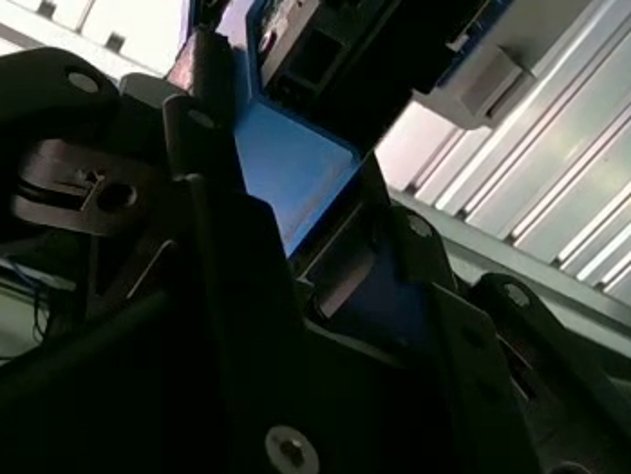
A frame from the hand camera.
> What distance separates the spot at [105, 2] from the camera? Report lengths in cm.
35.6
> What distance separates the spot at [360, 205] from the camera? Report lengths in cm.
13.6
> What distance separates the spot at [606, 31] from the camera? Report lengths in cm.
39.9
> What distance separates the spot at [156, 33] from the camera? Report lengths in cm.
36.9
> What distance separates the spot at [163, 93] from the camera? Report lengths in cm.
12.1
> What distance separates the spot at [17, 293] from the camera? Report lengths in cm.
129.7
> Estimate the real-world distance between the spot at [17, 293] and the spot at [156, 33]. Report lengths in cm.
106.4
